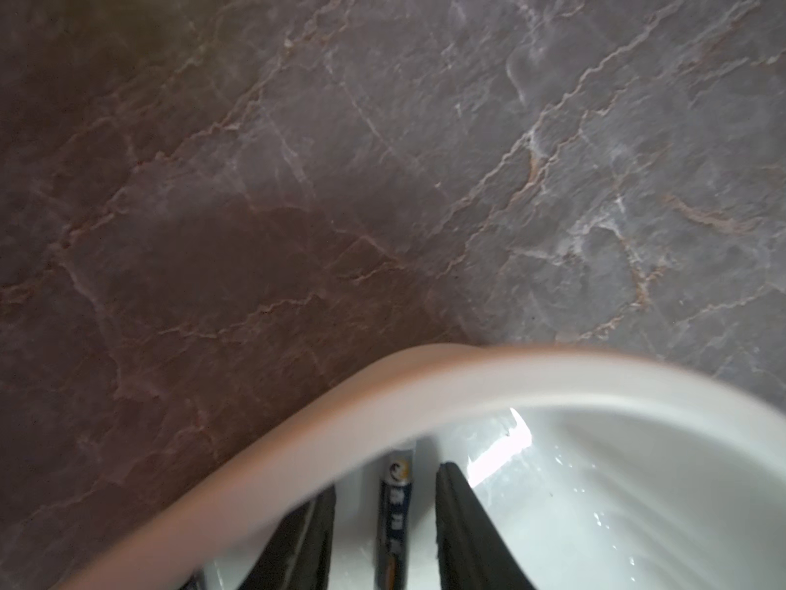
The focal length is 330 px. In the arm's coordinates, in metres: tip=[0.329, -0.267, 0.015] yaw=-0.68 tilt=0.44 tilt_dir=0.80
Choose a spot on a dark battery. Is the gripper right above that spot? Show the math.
Dark battery: at (393, 511)
Where the gripper would land: (385, 478)
Error right in the image ≈ 0.002 m
Error up in the image ≈ -0.009 m
Image right, in the arm's axes = (cos(yaw), sin(yaw)) = (cos(-0.68), sin(-0.68)) = (0.778, -0.629)
Image up, in the arm's axes = (-sin(yaw), cos(yaw)) = (0.629, 0.778)
Move = error right · image right + error up · image up = 0.002 · (0.778, -0.629) + (-0.009) · (0.629, 0.778) = (-0.004, -0.008) m
New position = tip + move = (0.329, -0.267) + (-0.004, -0.008) = (0.325, -0.275) m
Length of the move = √((-0.004)² + (-0.008)²) = 0.009 m
Lined up (within 0.02 m)? 0.009 < 0.02, so yes
